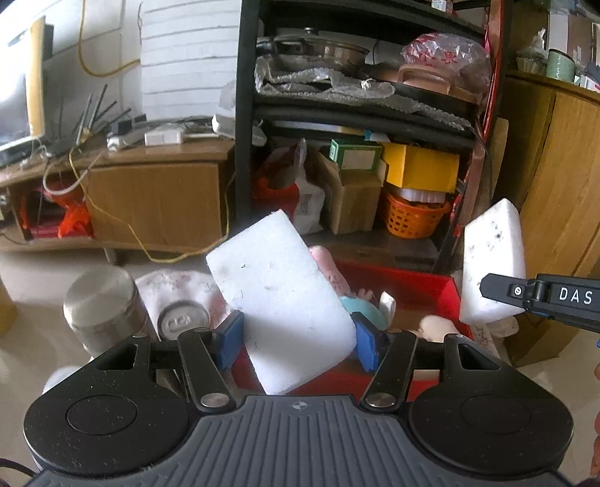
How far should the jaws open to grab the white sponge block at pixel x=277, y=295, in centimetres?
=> It measures about 4.6 cm.
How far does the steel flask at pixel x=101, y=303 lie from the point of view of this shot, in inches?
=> About 5.8 in.
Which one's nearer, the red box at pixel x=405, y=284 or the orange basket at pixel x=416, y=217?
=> The red box is the nearer one.
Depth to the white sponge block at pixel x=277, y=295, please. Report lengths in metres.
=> 0.137 m.
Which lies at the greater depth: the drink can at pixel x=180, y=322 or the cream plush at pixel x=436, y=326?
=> The cream plush is farther.
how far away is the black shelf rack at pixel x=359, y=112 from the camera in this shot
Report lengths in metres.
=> Estimated at 0.500 m.
